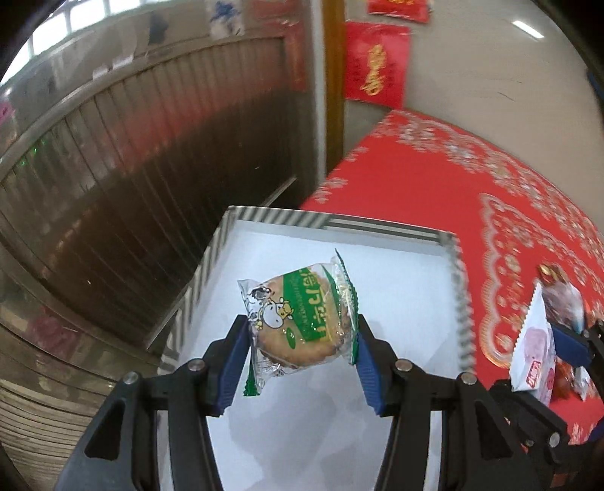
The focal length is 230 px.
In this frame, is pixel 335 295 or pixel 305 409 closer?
pixel 335 295

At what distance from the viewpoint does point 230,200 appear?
0.46m

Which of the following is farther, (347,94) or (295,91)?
(347,94)

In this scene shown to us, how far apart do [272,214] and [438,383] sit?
0.629ft

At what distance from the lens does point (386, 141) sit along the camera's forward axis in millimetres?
360

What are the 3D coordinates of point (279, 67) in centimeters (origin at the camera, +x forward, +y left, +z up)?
(37.5, 4.1, 42.1)

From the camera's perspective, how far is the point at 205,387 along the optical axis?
6.9 centimetres

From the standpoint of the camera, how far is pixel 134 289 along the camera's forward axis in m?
0.32

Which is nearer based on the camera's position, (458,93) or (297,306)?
(297,306)

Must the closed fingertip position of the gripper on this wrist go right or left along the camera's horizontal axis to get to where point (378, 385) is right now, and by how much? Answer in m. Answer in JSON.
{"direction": "right", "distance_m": 0.029}

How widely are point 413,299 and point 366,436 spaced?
12.4cm

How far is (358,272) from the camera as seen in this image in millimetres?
208

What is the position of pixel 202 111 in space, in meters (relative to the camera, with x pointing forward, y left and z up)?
(0.298, 0.156, 0.243)

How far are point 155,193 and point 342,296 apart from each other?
32.8 centimetres

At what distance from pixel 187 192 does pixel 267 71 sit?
0.30m

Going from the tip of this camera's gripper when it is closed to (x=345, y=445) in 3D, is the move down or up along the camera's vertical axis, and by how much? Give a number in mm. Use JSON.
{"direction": "down", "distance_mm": 99}

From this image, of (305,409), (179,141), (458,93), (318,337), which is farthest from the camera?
(458,93)

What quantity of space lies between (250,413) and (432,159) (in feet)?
1.45

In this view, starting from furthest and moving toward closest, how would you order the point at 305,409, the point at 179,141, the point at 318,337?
the point at 179,141 > the point at 305,409 > the point at 318,337

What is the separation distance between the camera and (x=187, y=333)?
165 millimetres

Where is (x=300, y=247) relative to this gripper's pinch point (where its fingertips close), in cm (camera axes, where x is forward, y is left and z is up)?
(9.4, -0.2, 4.7)

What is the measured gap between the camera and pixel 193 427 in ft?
0.16

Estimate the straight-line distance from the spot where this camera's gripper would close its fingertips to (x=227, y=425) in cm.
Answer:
10.7

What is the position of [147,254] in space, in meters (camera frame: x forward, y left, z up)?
(0.328, 0.252, 0.009)

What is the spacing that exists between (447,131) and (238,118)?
479 millimetres

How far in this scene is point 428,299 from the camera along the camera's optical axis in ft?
0.61

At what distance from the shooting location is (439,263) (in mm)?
206
